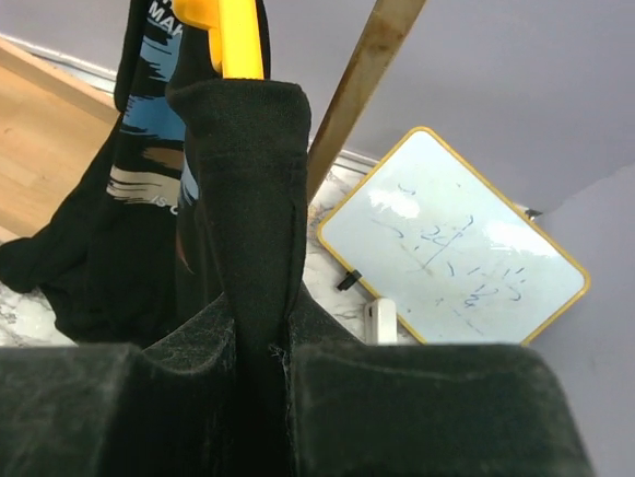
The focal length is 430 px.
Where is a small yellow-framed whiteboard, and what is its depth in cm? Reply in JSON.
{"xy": [434, 241], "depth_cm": 57.0}
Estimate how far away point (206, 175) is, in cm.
10.4
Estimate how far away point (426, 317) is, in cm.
57.4
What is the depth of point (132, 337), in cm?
50.3
